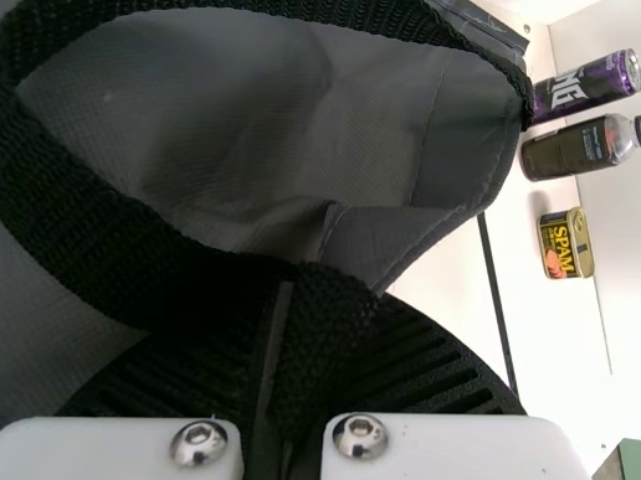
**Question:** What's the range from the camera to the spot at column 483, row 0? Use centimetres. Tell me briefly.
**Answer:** From the lens, the spot at column 483, row 0 is about 66.2 centimetres away.

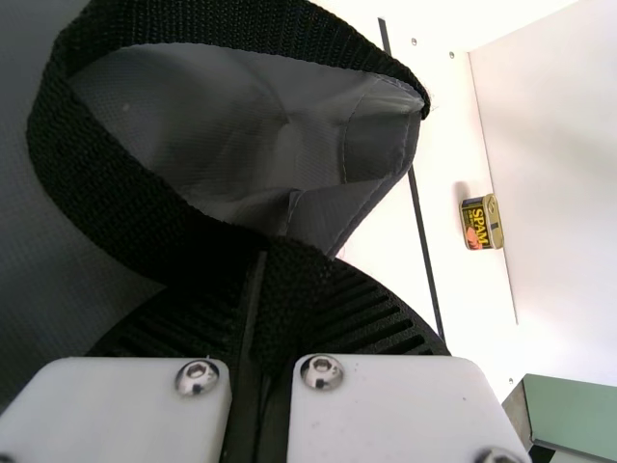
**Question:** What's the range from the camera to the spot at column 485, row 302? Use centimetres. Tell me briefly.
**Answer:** From the lens, the spot at column 485, row 302 is about 70.9 centimetres away.

